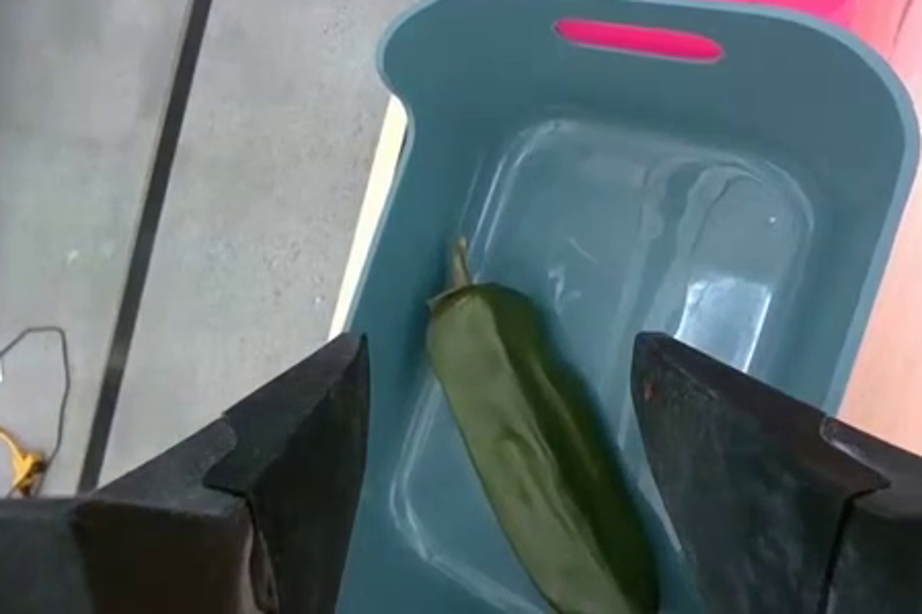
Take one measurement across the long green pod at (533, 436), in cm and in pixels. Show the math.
Actual span: about 4.5 cm
Opposite edges: (473, 464), (595, 409)
Span in the image = sqrt((595 - 473)^2 + (464 - 409)^2) = 134 px
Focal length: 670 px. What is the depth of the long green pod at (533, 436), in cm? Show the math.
Distance from the camera = focal length * actual span / span in the image = 670 * 4.5 / 134 = 22.5 cm
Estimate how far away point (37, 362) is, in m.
1.764
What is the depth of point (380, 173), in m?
0.288
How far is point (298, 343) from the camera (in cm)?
134.3
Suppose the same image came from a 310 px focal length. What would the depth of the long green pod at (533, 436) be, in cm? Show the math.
Distance from the camera = focal length * actual span / span in the image = 310 * 4.5 / 134 = 10.4 cm
